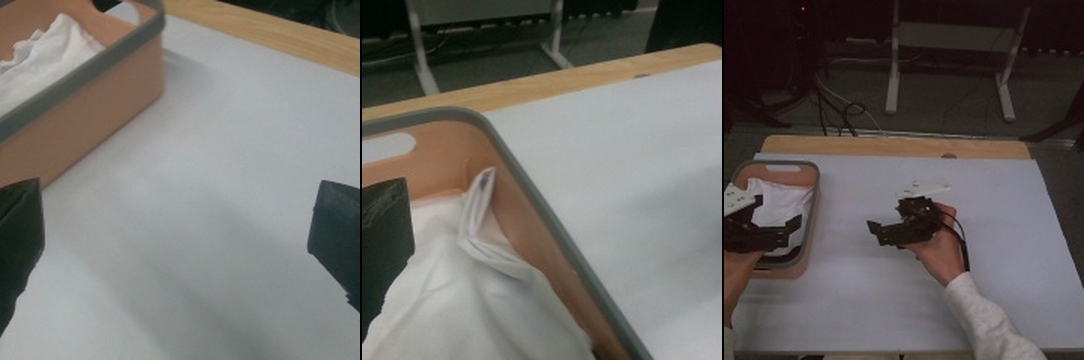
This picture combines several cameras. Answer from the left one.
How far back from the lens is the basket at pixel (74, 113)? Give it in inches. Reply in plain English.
The depth of the basket at pixel (74, 113) is 10.1 in.

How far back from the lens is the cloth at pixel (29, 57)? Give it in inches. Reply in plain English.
The depth of the cloth at pixel (29, 57) is 14.2 in.

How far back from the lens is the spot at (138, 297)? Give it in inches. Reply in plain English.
The depth of the spot at (138, 297) is 8.7 in.

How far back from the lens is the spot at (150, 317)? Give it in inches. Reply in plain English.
The depth of the spot at (150, 317) is 8.4 in.

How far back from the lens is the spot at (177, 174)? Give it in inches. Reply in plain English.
The depth of the spot at (177, 174) is 11.1 in.

